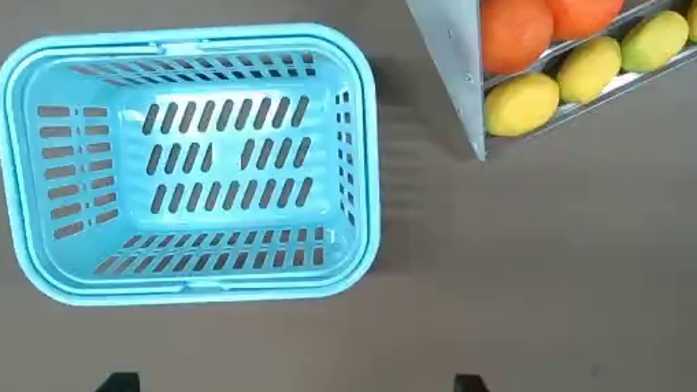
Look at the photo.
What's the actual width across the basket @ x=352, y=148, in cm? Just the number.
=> 32.0
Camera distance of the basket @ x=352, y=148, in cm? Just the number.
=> 48.6
